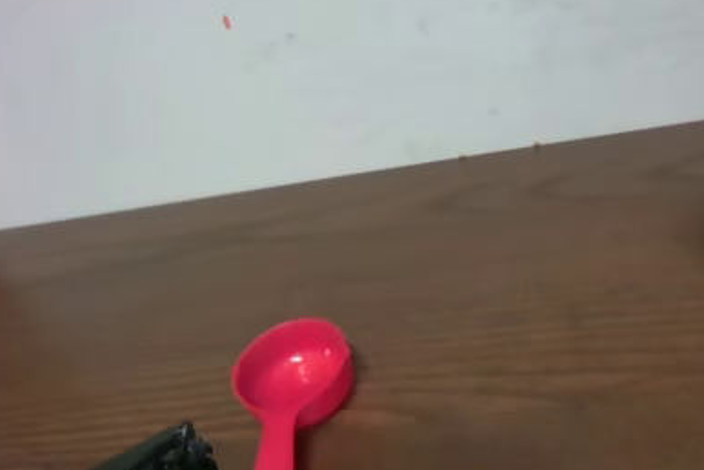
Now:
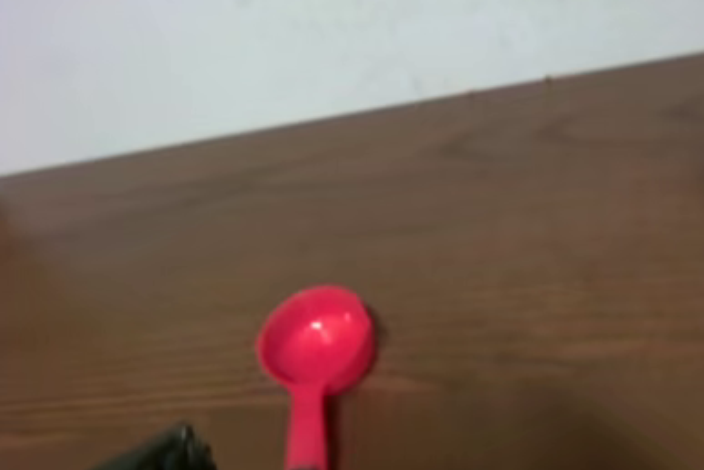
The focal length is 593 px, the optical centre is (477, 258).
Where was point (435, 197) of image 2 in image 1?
[423, 247]
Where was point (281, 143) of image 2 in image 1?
[276, 200]
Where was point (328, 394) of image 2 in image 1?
[301, 425]
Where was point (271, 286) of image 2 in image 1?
[254, 327]
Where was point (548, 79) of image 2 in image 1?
[537, 145]
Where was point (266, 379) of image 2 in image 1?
[238, 413]
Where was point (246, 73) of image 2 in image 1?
[247, 134]
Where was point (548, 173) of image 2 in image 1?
[534, 226]
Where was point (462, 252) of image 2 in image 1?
[447, 295]
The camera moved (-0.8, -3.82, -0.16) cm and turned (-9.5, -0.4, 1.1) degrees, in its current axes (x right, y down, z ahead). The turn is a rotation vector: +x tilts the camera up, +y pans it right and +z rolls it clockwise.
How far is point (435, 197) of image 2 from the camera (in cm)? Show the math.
Same point in image 1: (423, 247)
Lens distortion: small
Corrected for the turn = (423, 247) rotated by (9.5, 0.4, -1.1) degrees = (425, 148)
Parallax in y = 148 - 197 = -49 px
Pixels from centre = 148 - 258 = -110 px
Depth = (focal length · move down - pixels from centre · move ahead) / parallax = (593 · (-3.82) - (-110) · (-0.16)) / (-49) = (-2265.26 - 17.6) / (-49) = -2282.86 / (-49) = 46.6 cm
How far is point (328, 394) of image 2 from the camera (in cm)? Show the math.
Same point in image 1: (301, 425)
Lens distortion: small
Corrected for the turn = (301, 425) rotated by (9.5, 0.4, -1.1) degrees = (313, 326)
Parallax in y = 326 - 394 = -68 px
Pixels from centre = 326 - 258 = 68 px
Depth = (focal length · move down - pixels from centre · move ahead) / parallax = (593 · (-3.82) - 68 · (-0.16)) / (-68) = (-2265.26 - (-10.88)) / (-68) = -2254.38 / (-68) = 33.2 cm
